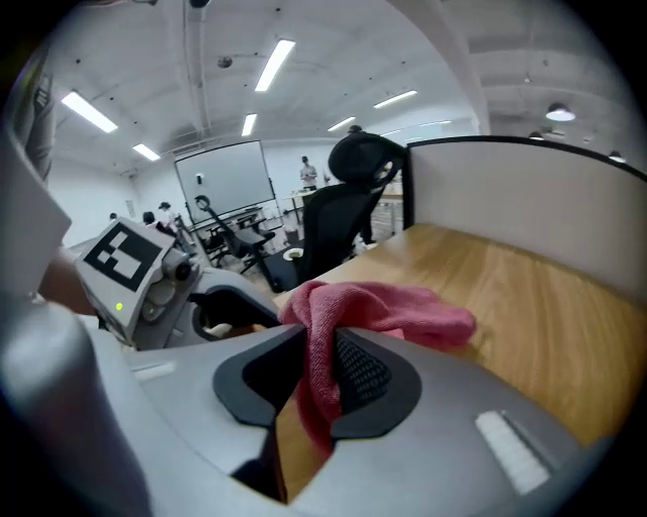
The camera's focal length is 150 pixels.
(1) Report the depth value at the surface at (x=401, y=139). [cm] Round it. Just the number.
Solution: 379
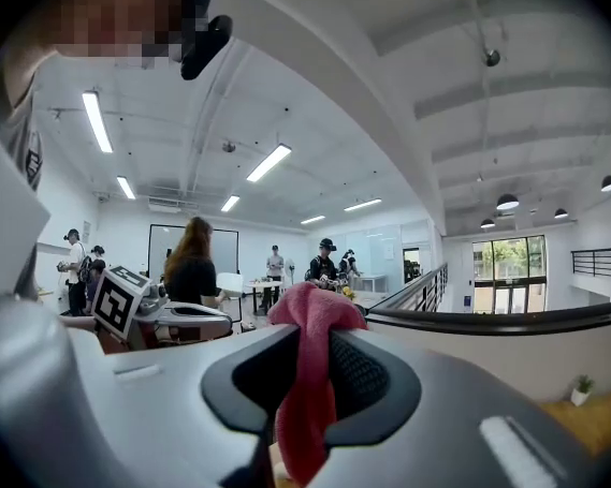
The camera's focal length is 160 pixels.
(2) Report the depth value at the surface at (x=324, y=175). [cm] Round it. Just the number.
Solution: 443
